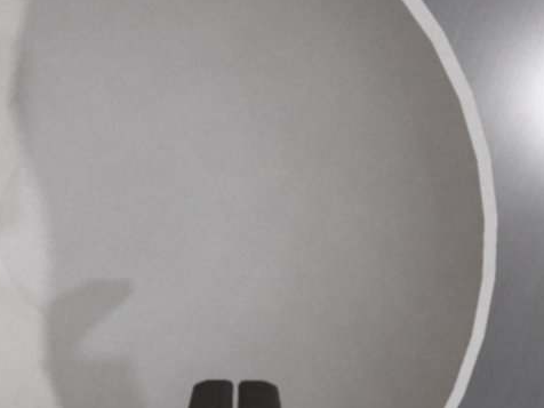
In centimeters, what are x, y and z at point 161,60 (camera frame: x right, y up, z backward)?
(-2.7, 3.6, -13.8)

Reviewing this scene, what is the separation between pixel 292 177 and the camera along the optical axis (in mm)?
151

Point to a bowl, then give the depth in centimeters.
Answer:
(175,208), 15.2 centimeters

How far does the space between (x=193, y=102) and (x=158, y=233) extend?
0.037 meters

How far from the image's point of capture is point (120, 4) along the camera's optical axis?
12.5 cm

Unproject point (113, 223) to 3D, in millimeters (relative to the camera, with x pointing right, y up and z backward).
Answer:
(-42, -5, -148)

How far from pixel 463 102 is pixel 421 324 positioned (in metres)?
0.053

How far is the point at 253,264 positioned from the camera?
159mm

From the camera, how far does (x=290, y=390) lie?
5.80 inches

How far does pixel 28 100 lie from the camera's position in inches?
5.30

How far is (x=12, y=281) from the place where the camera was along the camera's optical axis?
0.142 m

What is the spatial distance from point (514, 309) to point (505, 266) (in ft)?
0.055

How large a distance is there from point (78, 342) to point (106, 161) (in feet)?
0.163

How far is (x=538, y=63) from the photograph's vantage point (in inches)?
7.26

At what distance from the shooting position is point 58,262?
145mm
